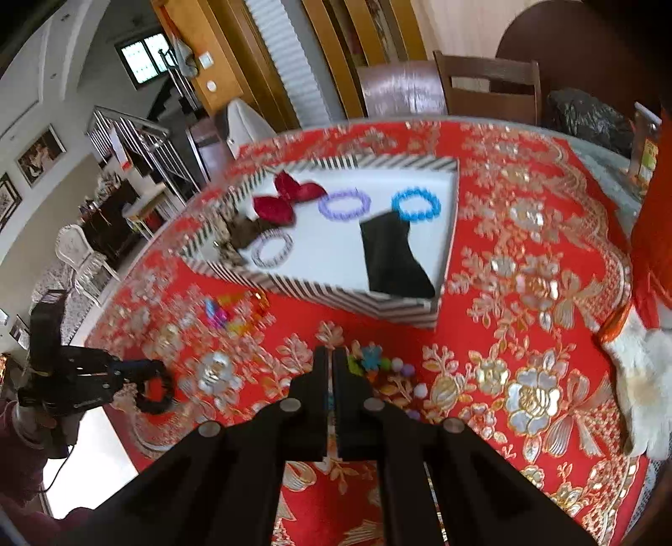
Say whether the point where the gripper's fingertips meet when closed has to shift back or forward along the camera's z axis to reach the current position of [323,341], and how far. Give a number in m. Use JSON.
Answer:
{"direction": "forward", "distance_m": 0.086}

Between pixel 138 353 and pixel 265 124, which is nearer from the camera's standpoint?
pixel 138 353

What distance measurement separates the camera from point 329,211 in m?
0.33

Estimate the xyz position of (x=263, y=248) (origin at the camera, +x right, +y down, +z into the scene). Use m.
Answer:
(-0.079, -0.050, 0.323)

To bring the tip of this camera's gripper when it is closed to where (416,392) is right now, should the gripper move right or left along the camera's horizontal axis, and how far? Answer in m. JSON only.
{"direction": "right", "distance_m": 0.064}

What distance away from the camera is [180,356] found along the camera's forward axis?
256 millimetres

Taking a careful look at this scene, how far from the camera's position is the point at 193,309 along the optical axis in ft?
0.98

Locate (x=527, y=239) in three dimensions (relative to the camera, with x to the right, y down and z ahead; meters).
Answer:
(0.214, -0.050, 0.205)

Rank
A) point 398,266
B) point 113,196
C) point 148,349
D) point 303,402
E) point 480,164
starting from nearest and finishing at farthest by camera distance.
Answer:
point 303,402
point 398,266
point 148,349
point 480,164
point 113,196

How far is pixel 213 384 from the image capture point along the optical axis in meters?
0.22

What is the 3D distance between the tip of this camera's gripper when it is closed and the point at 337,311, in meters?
0.10

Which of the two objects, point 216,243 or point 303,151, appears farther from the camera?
point 303,151

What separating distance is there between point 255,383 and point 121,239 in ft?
11.93

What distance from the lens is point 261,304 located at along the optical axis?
0.864 ft

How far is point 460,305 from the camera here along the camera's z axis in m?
0.19

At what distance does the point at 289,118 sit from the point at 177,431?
1.39 m

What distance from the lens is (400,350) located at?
7.39 inches

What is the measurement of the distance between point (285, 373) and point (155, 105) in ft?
16.69

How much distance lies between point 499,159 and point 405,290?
1.053 ft

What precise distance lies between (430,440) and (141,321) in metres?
0.41

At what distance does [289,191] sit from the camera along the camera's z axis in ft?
1.16

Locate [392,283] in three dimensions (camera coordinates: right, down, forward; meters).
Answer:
(0.052, -0.003, 0.191)

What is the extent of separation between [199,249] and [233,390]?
8.96 inches

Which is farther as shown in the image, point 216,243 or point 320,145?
point 320,145

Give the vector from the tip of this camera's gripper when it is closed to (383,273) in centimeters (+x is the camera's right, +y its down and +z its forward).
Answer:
(4.2, -4.7, 5.8)

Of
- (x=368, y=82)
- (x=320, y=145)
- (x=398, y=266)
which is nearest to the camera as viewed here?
(x=398, y=266)

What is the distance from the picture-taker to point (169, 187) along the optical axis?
2.16 m
